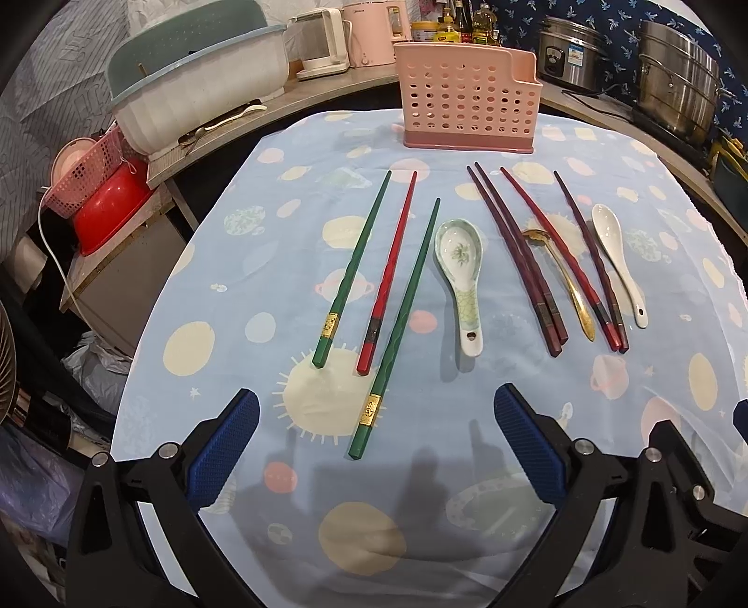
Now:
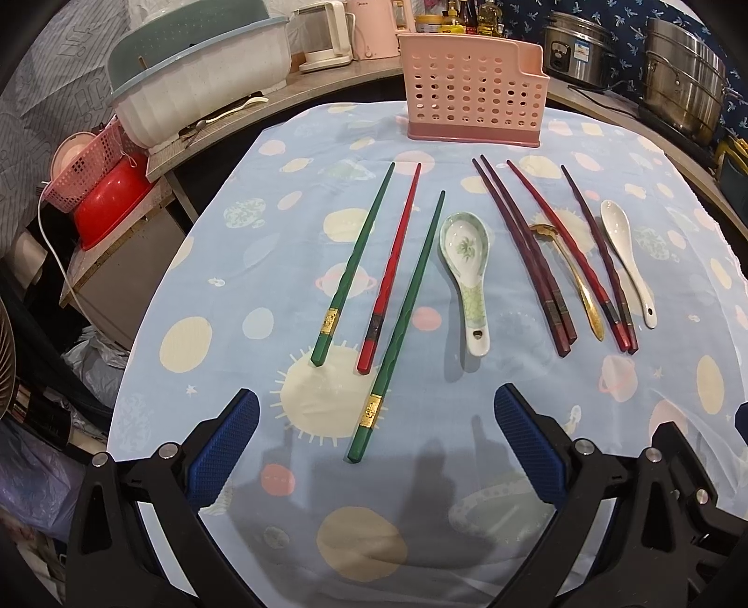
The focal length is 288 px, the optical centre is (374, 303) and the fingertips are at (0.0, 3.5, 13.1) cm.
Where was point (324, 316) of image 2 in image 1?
[324, 320]
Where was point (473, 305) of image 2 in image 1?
[467, 308]
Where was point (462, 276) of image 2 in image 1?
[456, 281]
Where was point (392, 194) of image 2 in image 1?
[389, 202]
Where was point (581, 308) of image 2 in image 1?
[572, 309]
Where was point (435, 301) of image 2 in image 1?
[431, 305]
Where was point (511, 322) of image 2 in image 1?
[503, 324]
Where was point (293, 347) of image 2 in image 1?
[294, 350]
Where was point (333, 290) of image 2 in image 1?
[333, 295]
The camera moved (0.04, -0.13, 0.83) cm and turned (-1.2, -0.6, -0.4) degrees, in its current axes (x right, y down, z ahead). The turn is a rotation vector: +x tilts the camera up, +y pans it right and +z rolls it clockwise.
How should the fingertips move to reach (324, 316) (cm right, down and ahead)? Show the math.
In image 1: (324, 320)
Lens distortion: small
With the camera's turn undone = (324, 320) rotated by (1.2, 0.6, 0.4) degrees = (327, 314)
Parallax in x = 327 - 324 = 3 px, too small to triangulate
Depth by eye ~ 19.8 cm
Right of the camera = (x - centre x) * depth / focal length = (324 - 374) * 19.8 / 288 = -3.4 cm
Down from the camera = (y - centre y) * depth / focal length = (316 - 303) * 19.8 / 288 = 0.9 cm
Offset = (right, down, depth) - fingertips = (-3.4, 0.9, 19.8) - (0.0, 3.5, 13.1) = (-3.4, -2.6, 6.7) cm
Between the fingers? no
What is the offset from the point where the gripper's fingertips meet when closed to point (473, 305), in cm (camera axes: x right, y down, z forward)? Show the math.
In image 1: (467, 308)
Lens distortion: small
With the camera's turn undone = (467, 308) rotated by (1.2, 0.6, 0.4) degrees = (470, 303)
Parallax in x = 470 - 473 = -3 px, too small to triangulate
Depth by eye ~ 17.1 cm
Right of the camera ~ 6.1 cm
Down from the camera ~ 0.1 cm
Offset = (right, down, depth) - fingertips = (6.1, 0.1, 17.1) - (0.0, 3.5, 13.1) = (6.1, -3.4, 4.0) cm
Between the fingers? no
